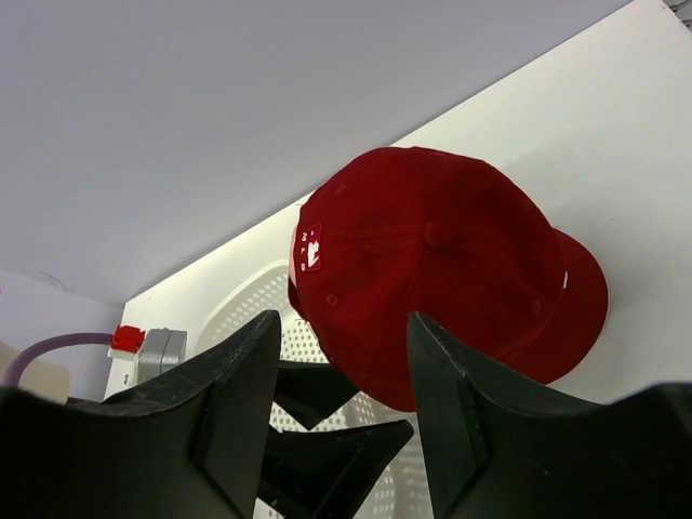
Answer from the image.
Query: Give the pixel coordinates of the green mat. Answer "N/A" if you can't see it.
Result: N/A
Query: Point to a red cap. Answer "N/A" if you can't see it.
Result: (433, 270)
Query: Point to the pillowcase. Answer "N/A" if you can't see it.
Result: N/A
